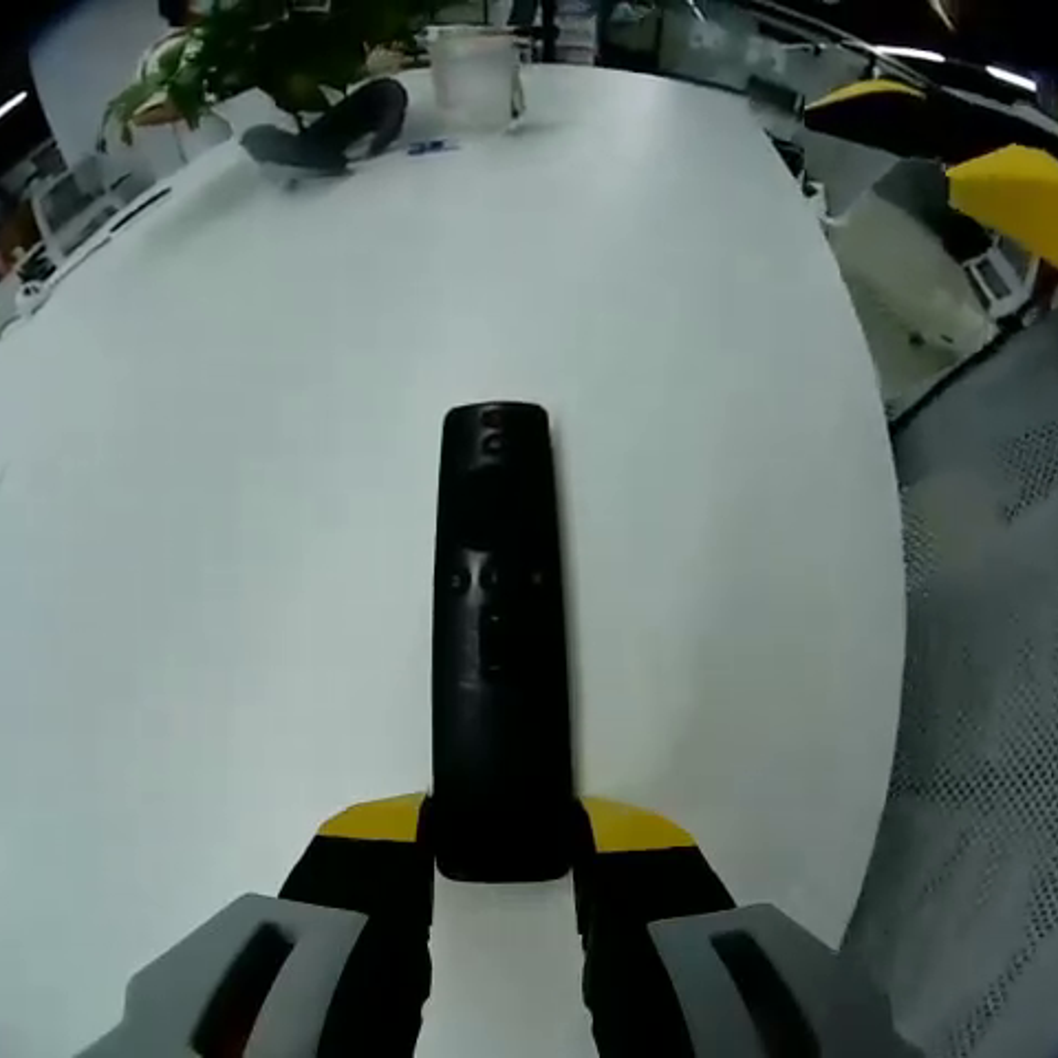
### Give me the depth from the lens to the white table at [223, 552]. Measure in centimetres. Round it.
16 cm

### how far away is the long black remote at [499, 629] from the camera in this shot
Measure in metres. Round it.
0.12 m

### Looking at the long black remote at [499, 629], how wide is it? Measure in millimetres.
38 mm

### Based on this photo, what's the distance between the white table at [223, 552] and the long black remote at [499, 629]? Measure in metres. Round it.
0.12 m

